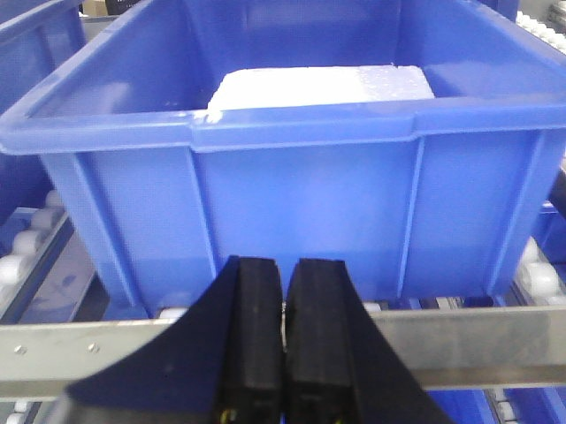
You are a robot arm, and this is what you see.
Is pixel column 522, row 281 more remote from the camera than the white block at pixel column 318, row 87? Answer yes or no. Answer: No.
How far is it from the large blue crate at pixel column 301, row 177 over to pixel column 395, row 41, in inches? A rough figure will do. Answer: 18 inches.
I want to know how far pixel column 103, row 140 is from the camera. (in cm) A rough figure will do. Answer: 24 centimetres.
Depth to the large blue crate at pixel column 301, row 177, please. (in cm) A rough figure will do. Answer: 27 centimetres.
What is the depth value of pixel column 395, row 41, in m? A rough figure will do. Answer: 0.65 metres.
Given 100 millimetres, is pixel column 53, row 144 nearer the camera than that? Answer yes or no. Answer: No.
